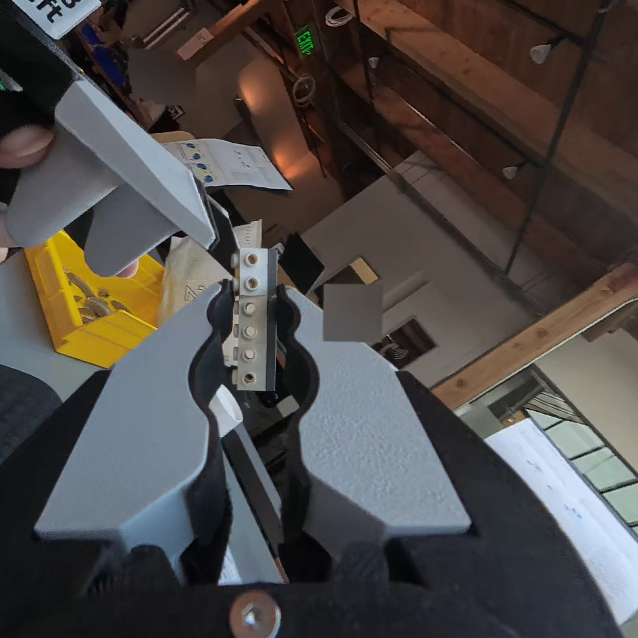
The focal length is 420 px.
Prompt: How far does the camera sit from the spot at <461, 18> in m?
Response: ~3.871 m.

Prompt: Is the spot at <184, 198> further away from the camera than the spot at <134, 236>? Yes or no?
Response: No.

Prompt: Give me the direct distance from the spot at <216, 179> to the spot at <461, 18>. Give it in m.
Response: ~3.764 m.

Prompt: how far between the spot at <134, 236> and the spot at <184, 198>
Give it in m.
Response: ~0.055 m.

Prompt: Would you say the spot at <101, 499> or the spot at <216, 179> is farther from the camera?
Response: The spot at <216, 179>.

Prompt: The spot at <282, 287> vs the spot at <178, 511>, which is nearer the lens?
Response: The spot at <178, 511>.

